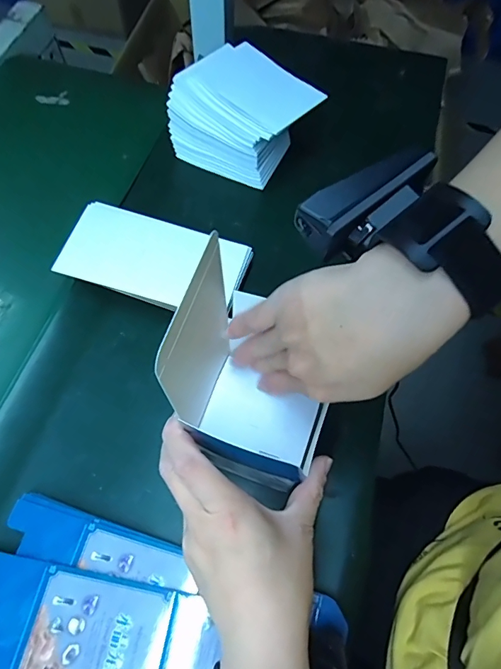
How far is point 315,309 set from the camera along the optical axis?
220 millimetres

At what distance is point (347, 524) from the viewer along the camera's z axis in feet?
1.035

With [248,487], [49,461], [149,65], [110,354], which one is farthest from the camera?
[149,65]

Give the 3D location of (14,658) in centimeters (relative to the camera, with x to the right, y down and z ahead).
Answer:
(-15.1, 20.7, 25.8)

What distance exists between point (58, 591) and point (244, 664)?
145 mm

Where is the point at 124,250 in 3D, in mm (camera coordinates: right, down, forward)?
(-111, -73, 377)

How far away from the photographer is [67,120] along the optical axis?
0.511 metres

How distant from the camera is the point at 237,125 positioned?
402mm

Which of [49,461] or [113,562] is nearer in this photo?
[113,562]

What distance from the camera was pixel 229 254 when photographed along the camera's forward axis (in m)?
0.385

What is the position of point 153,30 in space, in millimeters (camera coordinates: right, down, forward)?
(-206, -638, 932)

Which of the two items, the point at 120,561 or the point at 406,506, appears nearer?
the point at 120,561

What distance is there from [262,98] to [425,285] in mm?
300

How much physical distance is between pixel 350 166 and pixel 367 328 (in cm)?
32.2

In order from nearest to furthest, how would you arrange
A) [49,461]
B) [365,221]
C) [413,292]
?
[413,292] < [365,221] < [49,461]

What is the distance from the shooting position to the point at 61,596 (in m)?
0.274

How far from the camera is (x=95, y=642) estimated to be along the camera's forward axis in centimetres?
26.5

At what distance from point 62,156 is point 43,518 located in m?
0.410

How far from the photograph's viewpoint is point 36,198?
1.665 ft

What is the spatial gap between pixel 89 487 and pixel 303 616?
0.193 metres

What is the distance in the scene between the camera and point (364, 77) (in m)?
0.528

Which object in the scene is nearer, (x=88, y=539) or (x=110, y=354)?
(x=88, y=539)

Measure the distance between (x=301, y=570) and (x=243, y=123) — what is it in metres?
0.362
